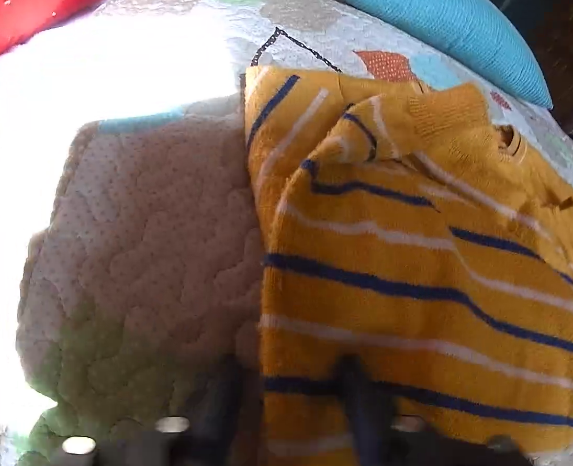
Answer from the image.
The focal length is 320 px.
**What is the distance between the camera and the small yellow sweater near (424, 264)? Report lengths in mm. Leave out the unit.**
128

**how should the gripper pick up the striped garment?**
pinch a fold of the fabric and lift it gently, without catching the bedding underneath.

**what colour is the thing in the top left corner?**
red

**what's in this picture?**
a mustard garment with navy and pale stripes is lying on a quilted cover, with the blurry tips of a gripper at the bottom and bits of blue and red at the top.

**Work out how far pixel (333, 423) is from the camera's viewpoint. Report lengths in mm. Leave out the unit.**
97

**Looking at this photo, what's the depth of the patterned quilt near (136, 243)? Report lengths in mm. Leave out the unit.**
128

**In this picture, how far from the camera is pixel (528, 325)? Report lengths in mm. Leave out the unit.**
128

